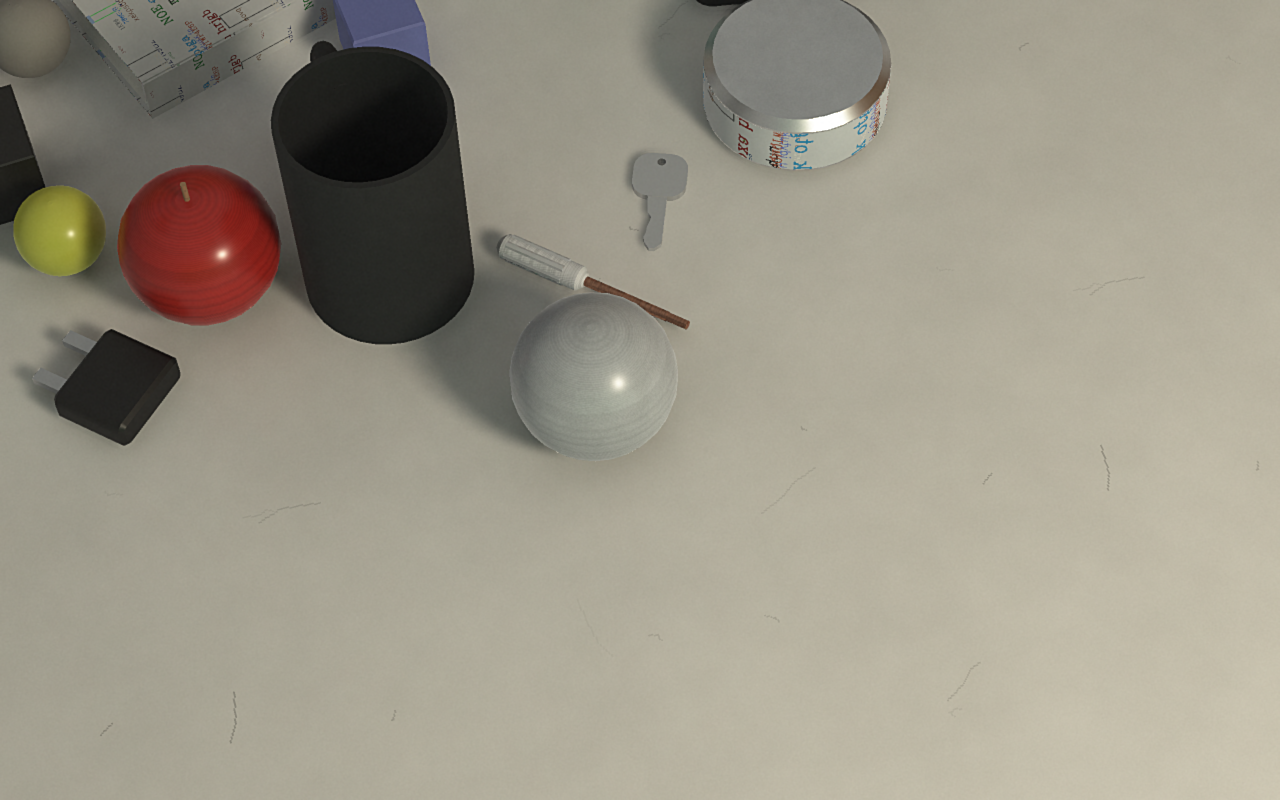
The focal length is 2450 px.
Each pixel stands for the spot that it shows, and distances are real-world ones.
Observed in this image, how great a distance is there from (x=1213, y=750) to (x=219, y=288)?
1.465 ft

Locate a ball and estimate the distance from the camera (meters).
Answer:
(59, 230), 1.056 meters

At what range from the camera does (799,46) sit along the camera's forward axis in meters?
1.108

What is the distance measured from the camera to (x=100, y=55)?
115.7cm

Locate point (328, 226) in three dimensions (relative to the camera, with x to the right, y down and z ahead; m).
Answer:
(-0.127, -0.071, 0.999)

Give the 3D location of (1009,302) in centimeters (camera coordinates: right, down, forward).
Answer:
(16.2, -4.3, 107.1)

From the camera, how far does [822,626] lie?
3.228ft

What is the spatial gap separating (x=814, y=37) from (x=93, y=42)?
342 millimetres

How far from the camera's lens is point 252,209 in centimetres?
103.7

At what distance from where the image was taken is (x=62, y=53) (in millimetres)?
1136

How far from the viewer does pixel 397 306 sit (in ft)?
3.416

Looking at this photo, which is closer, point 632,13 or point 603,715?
point 603,715

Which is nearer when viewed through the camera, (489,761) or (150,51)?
(489,761)

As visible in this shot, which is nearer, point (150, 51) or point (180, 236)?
point (180, 236)

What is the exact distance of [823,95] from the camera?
42.99 inches

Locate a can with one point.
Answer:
(796, 82)

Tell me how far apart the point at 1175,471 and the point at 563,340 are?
0.863 ft

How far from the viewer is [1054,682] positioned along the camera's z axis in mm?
969

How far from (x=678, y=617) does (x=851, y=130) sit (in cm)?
24.8
